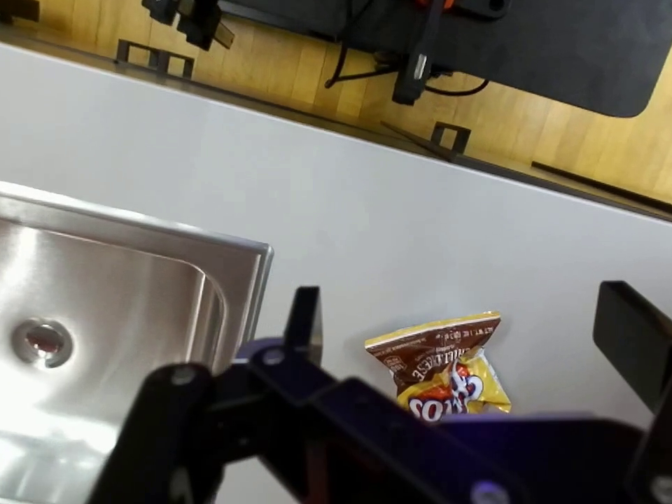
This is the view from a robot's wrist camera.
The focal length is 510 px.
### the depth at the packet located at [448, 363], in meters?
That's 0.447 m.

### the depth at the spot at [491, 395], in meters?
That's 0.481 m.

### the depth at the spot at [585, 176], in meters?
That's 1.285 m.

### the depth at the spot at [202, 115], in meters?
That's 0.436 m.

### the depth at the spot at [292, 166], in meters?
That's 0.450 m.

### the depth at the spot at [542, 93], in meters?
That's 0.434 m.

